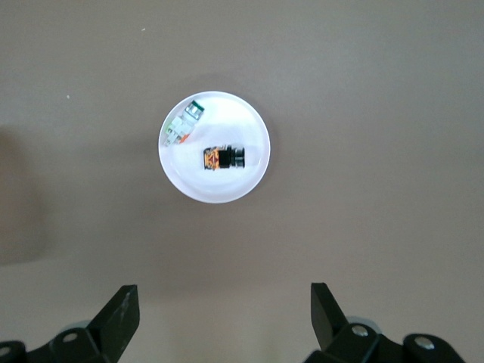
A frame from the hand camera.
<question>What's the minimum gripper opening that fits around the plate?</question>
<answer>18.2 centimeters.</answer>
<question>How far back from the lens is the plate?</question>
<answer>48.6 centimeters.</answer>
